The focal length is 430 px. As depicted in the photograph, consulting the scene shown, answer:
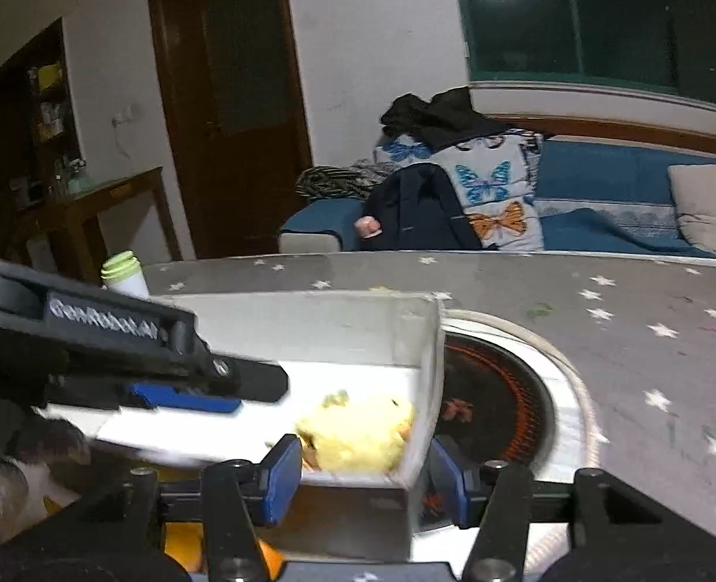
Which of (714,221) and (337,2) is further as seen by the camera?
(337,2)

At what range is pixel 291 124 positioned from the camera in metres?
2.24

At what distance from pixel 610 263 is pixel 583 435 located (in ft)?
1.16

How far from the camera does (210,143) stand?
8.017 ft

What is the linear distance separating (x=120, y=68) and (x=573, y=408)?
2.87 meters

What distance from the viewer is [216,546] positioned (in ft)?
0.19

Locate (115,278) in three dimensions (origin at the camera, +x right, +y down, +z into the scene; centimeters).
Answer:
(-35.8, -2.7, 57.1)

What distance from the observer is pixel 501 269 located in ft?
1.77

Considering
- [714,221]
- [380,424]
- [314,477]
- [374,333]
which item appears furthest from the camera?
[714,221]

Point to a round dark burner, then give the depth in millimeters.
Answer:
(493, 401), 320 millimeters

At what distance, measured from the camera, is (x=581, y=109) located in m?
2.04

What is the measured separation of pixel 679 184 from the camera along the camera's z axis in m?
1.47

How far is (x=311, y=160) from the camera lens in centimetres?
213.7

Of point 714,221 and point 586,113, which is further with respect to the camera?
point 586,113

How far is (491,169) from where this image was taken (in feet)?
5.09

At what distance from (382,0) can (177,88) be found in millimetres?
1234

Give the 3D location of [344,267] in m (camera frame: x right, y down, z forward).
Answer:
(-0.020, -0.033, 0.610)

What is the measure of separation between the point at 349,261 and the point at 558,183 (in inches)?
56.51
